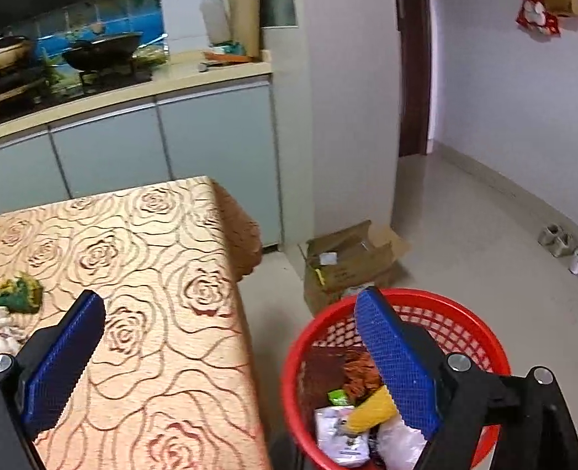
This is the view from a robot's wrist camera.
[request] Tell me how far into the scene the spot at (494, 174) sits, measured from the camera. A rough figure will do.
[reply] Close to 184 centimetres.
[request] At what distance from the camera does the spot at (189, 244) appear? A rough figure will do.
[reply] About 41 centimetres.
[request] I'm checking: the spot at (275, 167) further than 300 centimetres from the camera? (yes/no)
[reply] no
